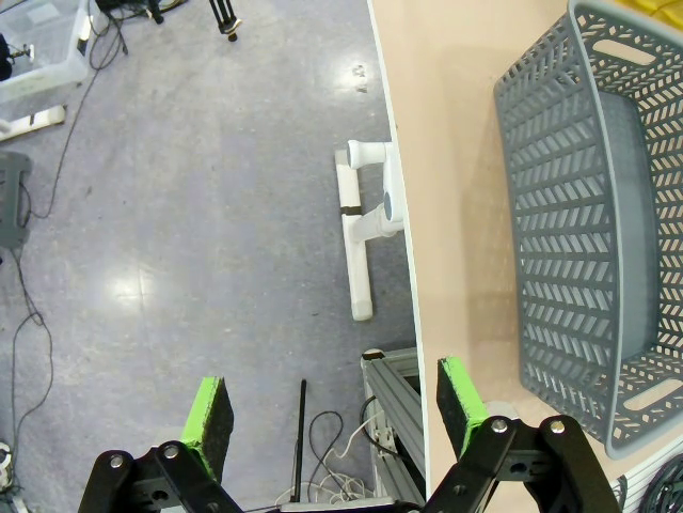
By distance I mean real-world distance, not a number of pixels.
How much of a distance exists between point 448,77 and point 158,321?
3.654 feet

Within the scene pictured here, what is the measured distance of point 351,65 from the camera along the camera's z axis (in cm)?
115.6

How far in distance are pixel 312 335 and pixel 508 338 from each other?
90.9 cm

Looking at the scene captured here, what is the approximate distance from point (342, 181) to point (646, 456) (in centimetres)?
100.1

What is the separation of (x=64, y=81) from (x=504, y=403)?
153.2cm

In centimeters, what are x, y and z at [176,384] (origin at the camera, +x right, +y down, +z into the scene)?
(-53.1, 40.0, 112.5)

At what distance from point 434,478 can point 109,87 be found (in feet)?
4.595

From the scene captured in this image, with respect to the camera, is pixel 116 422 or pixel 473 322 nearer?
pixel 473 322

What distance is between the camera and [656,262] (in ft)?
1.057

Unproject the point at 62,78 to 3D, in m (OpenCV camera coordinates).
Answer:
(-0.971, -0.632, 0.983)

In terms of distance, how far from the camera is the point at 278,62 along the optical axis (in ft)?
3.698

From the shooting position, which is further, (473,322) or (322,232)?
(322,232)

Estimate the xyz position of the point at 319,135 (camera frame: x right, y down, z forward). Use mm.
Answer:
(-66, -386, 1150)

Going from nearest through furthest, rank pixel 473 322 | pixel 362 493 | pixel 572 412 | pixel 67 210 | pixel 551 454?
pixel 551 454 → pixel 572 412 → pixel 473 322 → pixel 67 210 → pixel 362 493

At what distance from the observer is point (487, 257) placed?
0.298 meters

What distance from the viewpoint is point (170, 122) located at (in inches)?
43.01

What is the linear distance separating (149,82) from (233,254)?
652 mm

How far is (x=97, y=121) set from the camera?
1.061 metres

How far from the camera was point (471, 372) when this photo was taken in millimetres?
298

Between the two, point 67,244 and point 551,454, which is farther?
point 67,244

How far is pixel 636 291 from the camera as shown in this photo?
1.049ft

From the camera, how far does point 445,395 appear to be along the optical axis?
0.394 feet

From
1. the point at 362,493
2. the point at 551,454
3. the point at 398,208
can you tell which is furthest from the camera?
the point at 362,493
